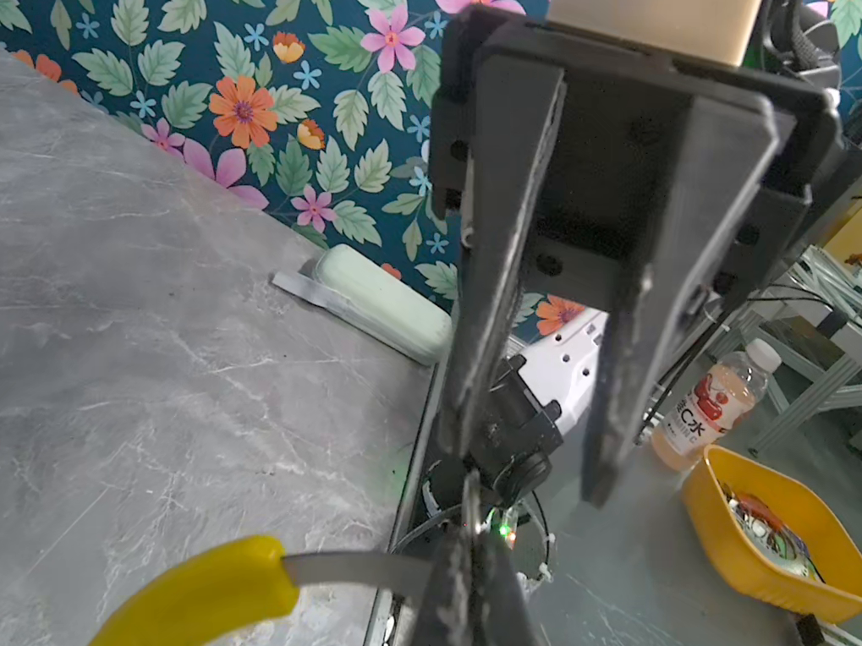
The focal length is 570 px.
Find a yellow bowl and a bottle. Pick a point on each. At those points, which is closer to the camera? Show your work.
Yellow bowl: at (840, 598), depth ≈ 64.2 cm
Bottle: at (721, 400), depth ≈ 71.7 cm
Compare the depths: 64.2 < 71.7
Closer to the camera: yellow bowl
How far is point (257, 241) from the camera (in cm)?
65.5
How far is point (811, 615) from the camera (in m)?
0.660
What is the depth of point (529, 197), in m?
0.126
